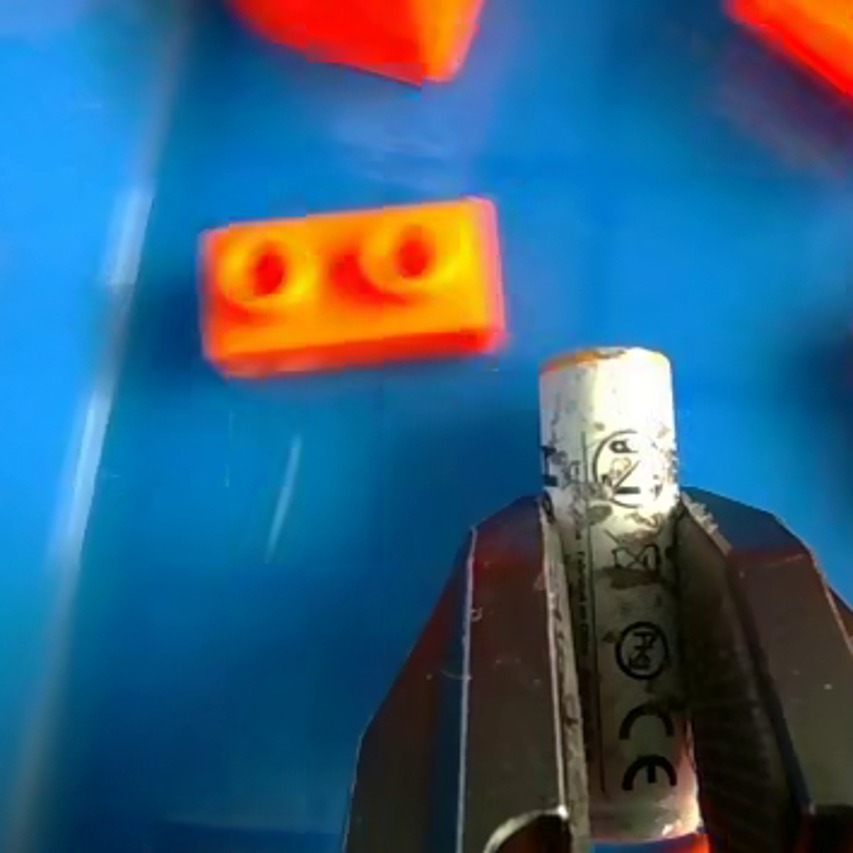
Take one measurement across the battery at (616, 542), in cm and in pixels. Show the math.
True size ≈ 4.9 cm
Opposite edges: (602, 351), (638, 841)
Size in the image = √((638 − 602)² + (841 − 351)²) = 491 px
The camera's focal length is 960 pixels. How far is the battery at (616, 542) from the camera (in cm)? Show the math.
Depth = focal length × true size ÷ size in the image = 960 × 4.9 ÷ 491 = 9.6 cm
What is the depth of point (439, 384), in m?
0.123
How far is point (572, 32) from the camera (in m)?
0.132
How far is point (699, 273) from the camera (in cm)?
12.5
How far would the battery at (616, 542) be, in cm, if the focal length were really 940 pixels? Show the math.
Depth = focal length × true size ÷ size in the image = 940 × 4.9 ÷ 491 = 9.4 cm
